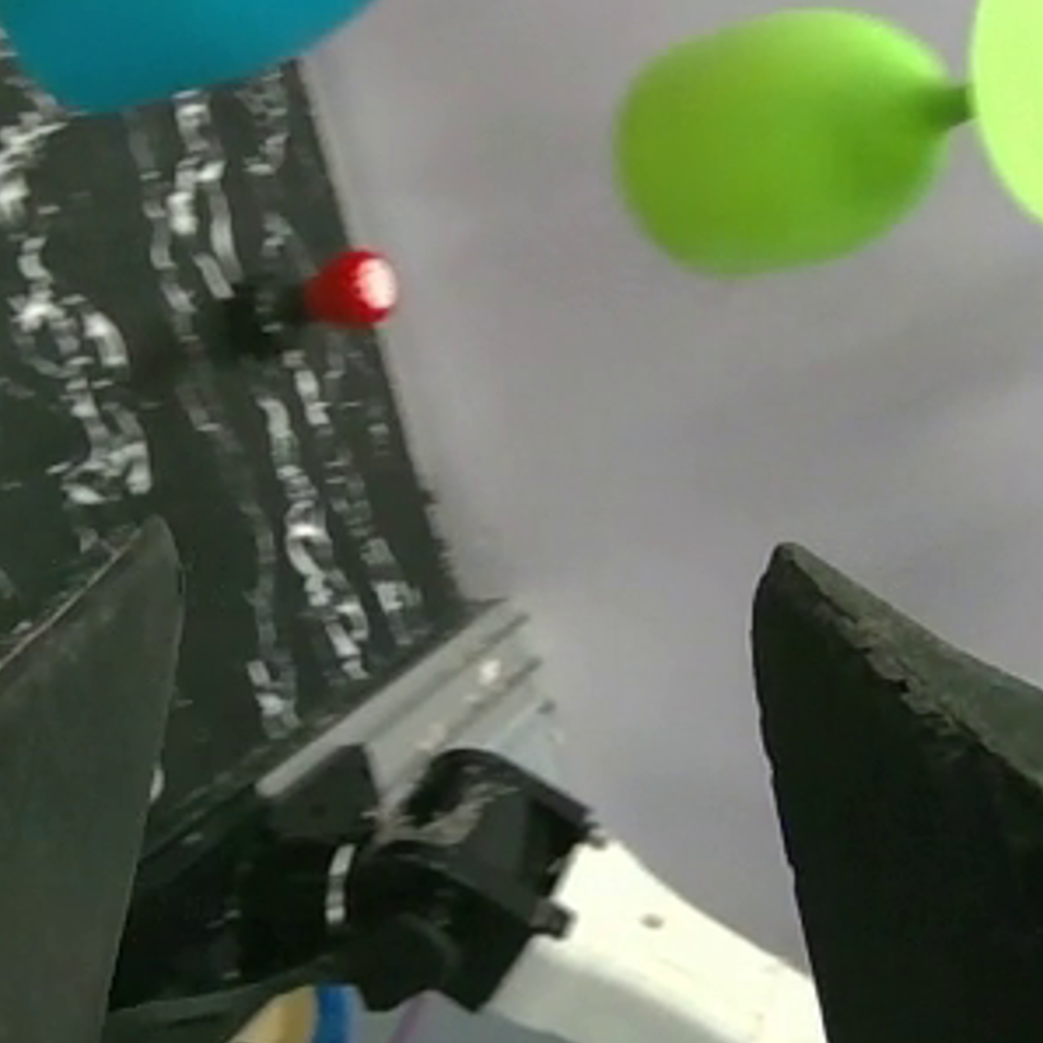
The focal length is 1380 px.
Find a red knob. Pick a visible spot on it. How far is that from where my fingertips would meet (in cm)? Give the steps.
Where the fingertips would meet: at (457, 575), depth ~ 14.9 cm
Red knob: at (355, 288), depth ~ 62.7 cm
Ahead = object depth - fingertip depth = 62.7 - 14.9 = 47.8 cm
Right of the fingertips ~ -5.2 cm
Down from the fingertips ~ -7.0 cm
Straight-line distance = sqrt(ahead**2 + right**2 + down**2) = sqrt(47.8**2 + (-5.2)**2 + (-7.0)**2) = 48.6 cm
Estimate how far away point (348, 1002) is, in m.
0.624
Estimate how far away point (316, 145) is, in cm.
75.3
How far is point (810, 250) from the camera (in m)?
0.405
